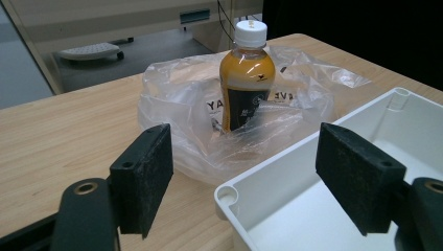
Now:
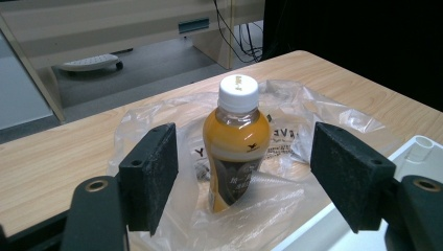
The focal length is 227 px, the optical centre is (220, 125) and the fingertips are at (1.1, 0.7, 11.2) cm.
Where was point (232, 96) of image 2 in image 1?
[247, 31]
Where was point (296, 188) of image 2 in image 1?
[296, 112]
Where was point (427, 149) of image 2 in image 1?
[405, 96]
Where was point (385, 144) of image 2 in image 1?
[370, 96]
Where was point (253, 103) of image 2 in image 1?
[262, 39]
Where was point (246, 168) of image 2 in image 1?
[254, 100]
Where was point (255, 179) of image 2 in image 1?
[261, 106]
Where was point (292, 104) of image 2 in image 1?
[291, 70]
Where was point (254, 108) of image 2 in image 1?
[263, 45]
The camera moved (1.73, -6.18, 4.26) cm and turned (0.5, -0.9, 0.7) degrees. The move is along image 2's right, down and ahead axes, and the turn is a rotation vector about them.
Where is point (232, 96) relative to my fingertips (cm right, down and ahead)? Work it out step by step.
Same point in image 1: (247, 31)
Lens distortion: small
Corrected for the turn = (247, 31) rotated by (-0.5, 0.9, -0.7) degrees = (249, 33)
Disparity in y = 33 − 96 = -63 px
Pixels from centre = 33 − 125 = -92 px
Depth = (focal length × move down − pixels from centre × move ahead) / disparity = (227 × (-6.18) − (-92) × 4.26) / (-63) = (-1402.86 − (-391.92)) / (-63) = -1010.94 / (-63) = 16.0 cm
Right of the camera = (x − centre x) × depth / focal length = (232 − 220) × 16.0 / 227 = 0.8 cm
Down from the camera = (y − centre y) × depth / focal length = (96 − 125) × 16.0 / 227 = -2.0 cm
Offset = (right, down, depth) − fingertips = (0.8, -2.0, 16.0) − (1.1, 0.7, 11.2) = (-0.3, -2.7, 4.8) cm
Between the fingers? no
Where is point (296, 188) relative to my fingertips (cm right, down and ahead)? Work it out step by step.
Same point in image 1: (296, 112)
Lens distortion: small
Corrected for the turn = (296, 112) rotated by (-0.5, 0.9, -0.7) degrees = (300, 113)
Disparity in y = 113 − 188 = -75 px
Pixels from centre = 113 − 125 = -12 px
Depth = (focal length × move down − pixels from centre × move ahead) / disparity = (227 × (-6.18) − (-12) × 4.26) / (-75) = (-1402.86 − (-51.12)) / (-75) = -1351.74 / (-75) = 18.0 cm
Right of the camera = (x − centre x) × depth / focal length = (296 − 220) × 18.0 / 227 = 6.0 cm
Down from the camera = (y − centre y) × depth / focal length = (188 − 125) × 18.0 / 227 = 5.0 cm
Offset = (right, down, depth) − fingertips = (6.0, 5.0, 18.0) − (1.1, 0.7, 11.2) = (4.9, 4.3, 6.8) cm
Between the fingers? no
